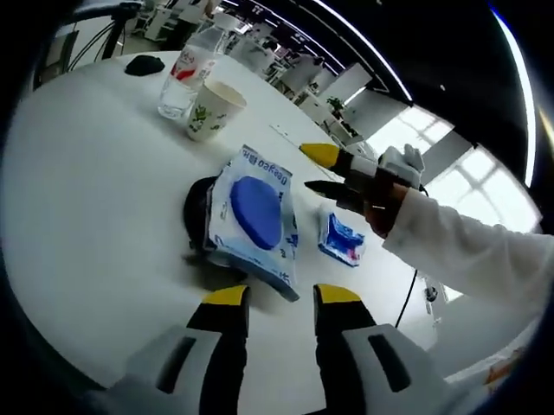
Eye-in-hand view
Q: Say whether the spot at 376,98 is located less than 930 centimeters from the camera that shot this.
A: yep
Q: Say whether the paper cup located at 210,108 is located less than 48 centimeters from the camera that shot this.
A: yep
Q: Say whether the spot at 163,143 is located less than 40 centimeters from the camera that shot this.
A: yep
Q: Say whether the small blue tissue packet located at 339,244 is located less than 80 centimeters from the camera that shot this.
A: yep
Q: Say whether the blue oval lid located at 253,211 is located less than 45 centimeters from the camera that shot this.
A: yep
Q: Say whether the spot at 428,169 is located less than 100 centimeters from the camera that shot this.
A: nope
